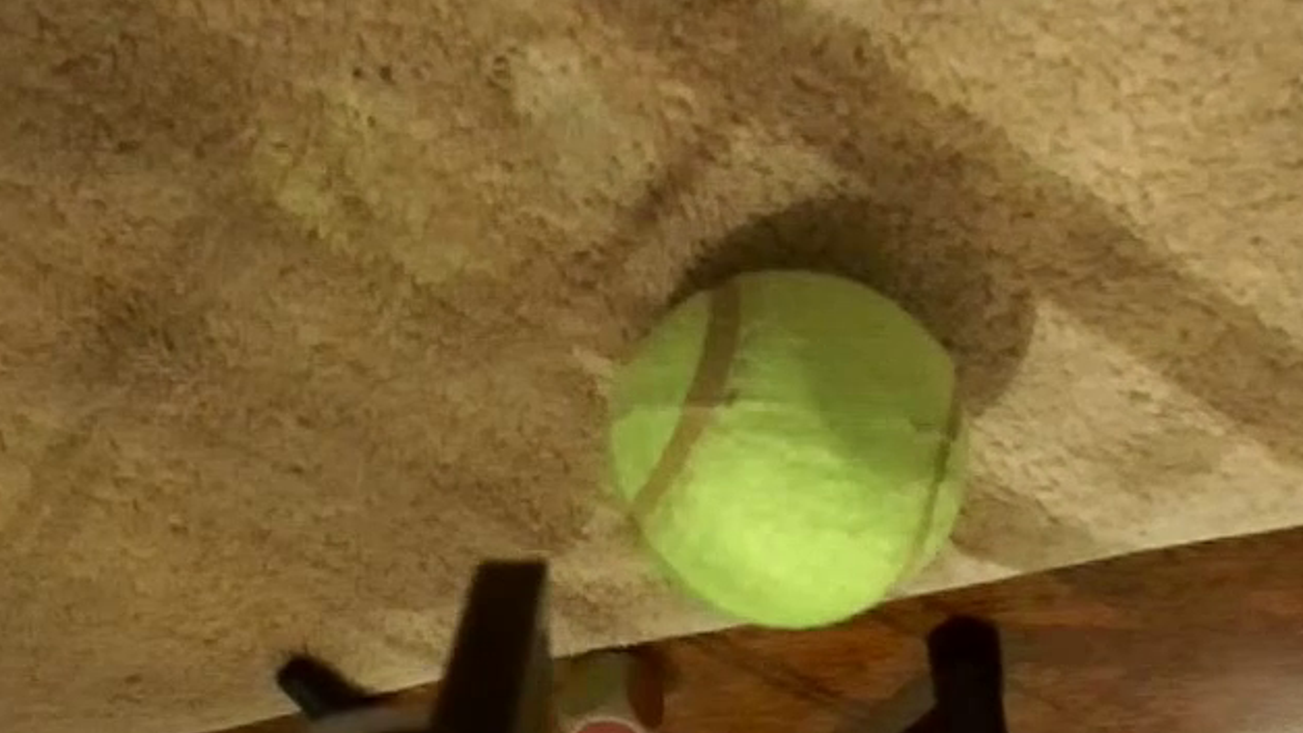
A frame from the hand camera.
the ball_width (mm):
60
the ball depth from viewpoint (mm):
242
